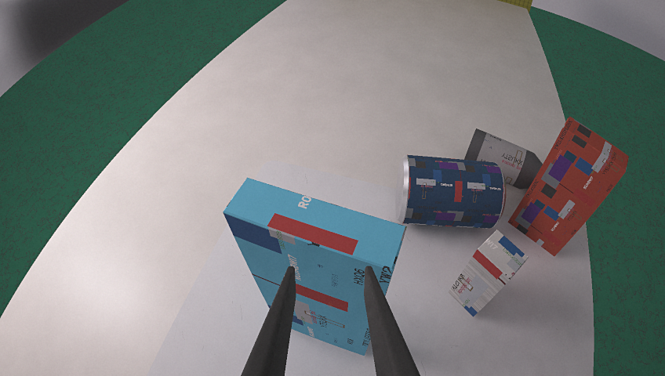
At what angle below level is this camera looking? 50 deg.
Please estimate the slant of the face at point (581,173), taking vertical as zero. 0 deg.
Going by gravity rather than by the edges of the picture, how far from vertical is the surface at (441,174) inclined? 79 deg.
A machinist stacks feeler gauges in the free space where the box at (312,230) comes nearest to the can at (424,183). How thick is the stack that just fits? 11.2 centimeters.
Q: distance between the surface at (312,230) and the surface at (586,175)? 27.2 centimeters.
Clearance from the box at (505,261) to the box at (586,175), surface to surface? 9.5 centimeters.
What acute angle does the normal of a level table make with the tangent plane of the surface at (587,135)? 90 deg.
